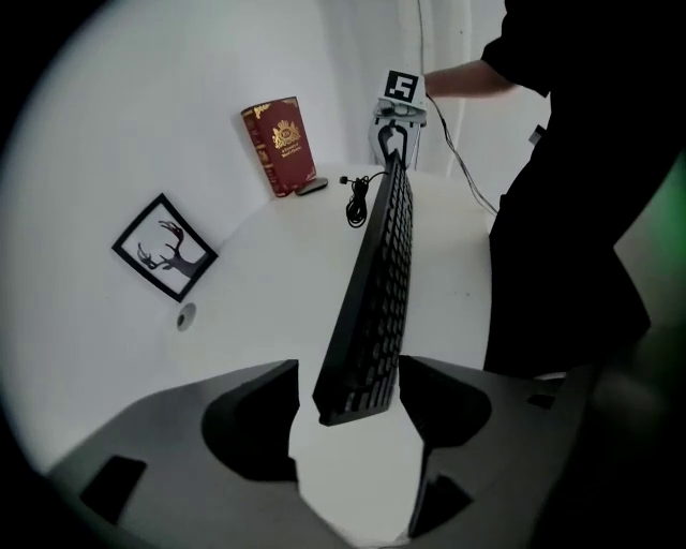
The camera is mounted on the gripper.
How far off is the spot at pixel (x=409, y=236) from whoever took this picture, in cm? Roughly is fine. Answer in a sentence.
The distance between the lens and the spot at pixel (x=409, y=236) is 28 centimeters.

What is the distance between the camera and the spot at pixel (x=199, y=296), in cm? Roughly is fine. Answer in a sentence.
The range from the camera to the spot at pixel (x=199, y=296) is 30 centimeters.

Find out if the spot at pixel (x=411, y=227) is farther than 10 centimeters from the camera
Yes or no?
Yes

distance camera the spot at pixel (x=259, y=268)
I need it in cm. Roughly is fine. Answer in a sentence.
In camera coordinates, the spot at pixel (x=259, y=268) has a depth of 31 centimeters.

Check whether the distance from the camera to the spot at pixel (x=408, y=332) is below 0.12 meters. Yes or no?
No

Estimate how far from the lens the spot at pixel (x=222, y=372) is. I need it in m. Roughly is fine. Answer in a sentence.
The spot at pixel (x=222, y=372) is at a depth of 0.20 meters.

